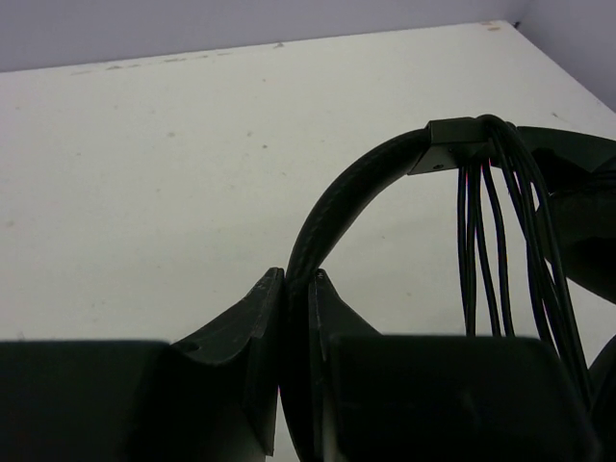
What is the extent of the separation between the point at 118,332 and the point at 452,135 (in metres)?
0.286

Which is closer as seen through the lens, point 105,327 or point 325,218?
point 325,218

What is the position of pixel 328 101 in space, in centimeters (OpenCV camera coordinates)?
(2.4, -17.7, 49.4)

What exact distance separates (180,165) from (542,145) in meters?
0.347

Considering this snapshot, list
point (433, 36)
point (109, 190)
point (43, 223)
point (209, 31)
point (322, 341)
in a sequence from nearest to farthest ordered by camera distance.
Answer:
point (322, 341), point (43, 223), point (109, 190), point (209, 31), point (433, 36)

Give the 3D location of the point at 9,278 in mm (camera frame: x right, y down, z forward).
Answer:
(-256, 36, 315)

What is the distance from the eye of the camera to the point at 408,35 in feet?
2.013

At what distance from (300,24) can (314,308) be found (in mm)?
559

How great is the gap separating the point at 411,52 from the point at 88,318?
56.5 cm

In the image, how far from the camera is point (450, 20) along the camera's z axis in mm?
645

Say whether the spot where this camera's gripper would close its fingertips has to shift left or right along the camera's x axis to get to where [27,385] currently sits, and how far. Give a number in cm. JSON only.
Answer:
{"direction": "left", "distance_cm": 1.9}

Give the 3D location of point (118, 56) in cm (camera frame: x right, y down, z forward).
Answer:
(-25.4, -23.8, 49.2)

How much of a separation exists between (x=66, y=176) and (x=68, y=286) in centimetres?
12.9

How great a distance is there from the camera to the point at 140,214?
1.197 ft

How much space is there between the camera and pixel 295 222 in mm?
379

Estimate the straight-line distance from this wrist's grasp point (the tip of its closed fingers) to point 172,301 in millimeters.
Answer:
208

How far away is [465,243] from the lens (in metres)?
0.167

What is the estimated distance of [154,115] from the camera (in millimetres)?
442

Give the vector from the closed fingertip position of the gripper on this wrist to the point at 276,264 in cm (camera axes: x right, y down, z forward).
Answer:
(-2.6, 1.0, 20.1)

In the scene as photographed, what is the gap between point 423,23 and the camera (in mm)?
629

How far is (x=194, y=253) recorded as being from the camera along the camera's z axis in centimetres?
34.8

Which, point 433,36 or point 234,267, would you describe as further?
point 433,36

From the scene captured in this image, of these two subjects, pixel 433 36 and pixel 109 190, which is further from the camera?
pixel 433 36

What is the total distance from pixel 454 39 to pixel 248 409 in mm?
707

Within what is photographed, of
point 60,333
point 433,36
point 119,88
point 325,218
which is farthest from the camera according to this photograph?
point 433,36

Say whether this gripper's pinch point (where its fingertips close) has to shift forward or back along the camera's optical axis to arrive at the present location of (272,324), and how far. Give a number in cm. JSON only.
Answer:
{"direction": "back", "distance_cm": 4.3}

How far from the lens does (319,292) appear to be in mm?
116
